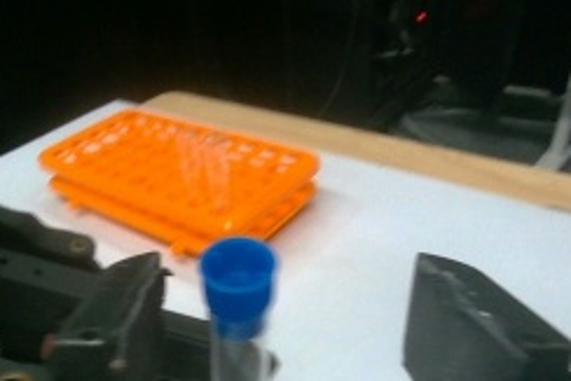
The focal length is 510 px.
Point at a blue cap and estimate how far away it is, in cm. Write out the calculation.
Pixel: (237, 265)
Edge pixels: (233, 324), (239, 240)
Apparent size = √((239 - 233)² + (324 - 240)²) = 84 px
Physical size ≈ 1.8 cm
Depth = focal length · physical size / apparent size = 510 · 1.8 / 84 = 10.9 cm
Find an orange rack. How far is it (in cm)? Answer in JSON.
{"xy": [200, 183], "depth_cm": 36.3}
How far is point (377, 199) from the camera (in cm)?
43.9
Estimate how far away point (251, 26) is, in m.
1.586
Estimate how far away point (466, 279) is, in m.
0.089
